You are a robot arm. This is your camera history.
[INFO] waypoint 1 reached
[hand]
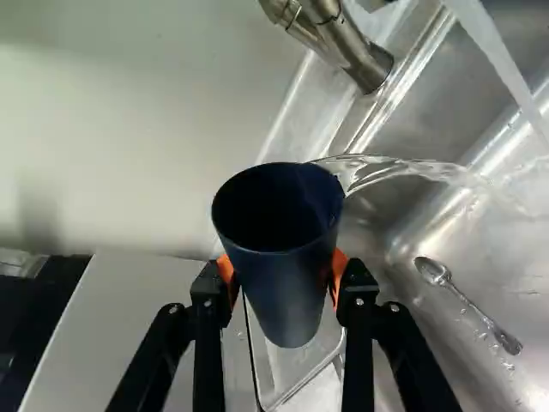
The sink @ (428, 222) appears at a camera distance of 37.1 cm.
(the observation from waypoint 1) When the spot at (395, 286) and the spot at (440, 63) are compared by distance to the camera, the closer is the spot at (440, 63).
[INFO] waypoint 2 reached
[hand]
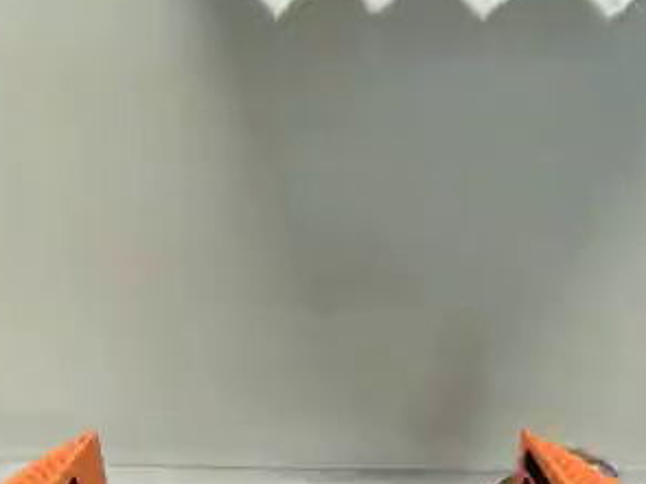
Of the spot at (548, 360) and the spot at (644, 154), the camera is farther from the spot at (548, 360).
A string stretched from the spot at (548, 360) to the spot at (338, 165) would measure 21.0 cm.
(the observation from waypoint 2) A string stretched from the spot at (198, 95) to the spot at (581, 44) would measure 20.5 cm.
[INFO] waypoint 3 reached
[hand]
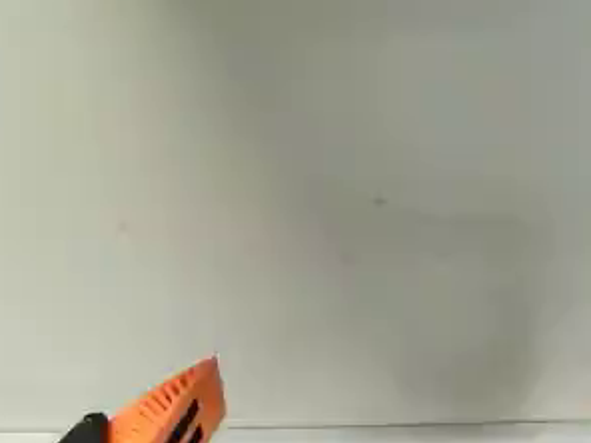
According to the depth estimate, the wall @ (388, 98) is 21.2 cm from the camera.
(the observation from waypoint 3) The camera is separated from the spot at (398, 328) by 29.1 cm.
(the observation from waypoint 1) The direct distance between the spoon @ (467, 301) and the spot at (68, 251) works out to 79.2 cm.
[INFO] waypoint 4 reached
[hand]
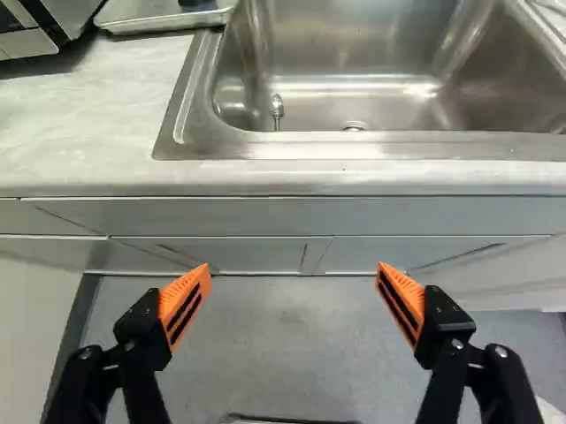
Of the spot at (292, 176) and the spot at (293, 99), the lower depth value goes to the spot at (292, 176).
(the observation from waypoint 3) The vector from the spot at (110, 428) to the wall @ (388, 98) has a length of 16.0 cm.
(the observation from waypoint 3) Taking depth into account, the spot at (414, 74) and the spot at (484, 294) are 13.5 cm apart.
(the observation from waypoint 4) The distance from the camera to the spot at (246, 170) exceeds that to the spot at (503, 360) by 15.7 cm.
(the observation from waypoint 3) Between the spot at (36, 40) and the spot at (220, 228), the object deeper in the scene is the spot at (220, 228).
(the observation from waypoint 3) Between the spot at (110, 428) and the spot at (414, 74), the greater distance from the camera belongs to the spot at (414, 74).
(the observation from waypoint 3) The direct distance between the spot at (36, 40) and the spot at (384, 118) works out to 14.7 cm.
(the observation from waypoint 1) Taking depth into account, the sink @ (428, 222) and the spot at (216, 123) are 43.0 cm apart.
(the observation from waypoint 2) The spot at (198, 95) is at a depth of 30.6 cm.
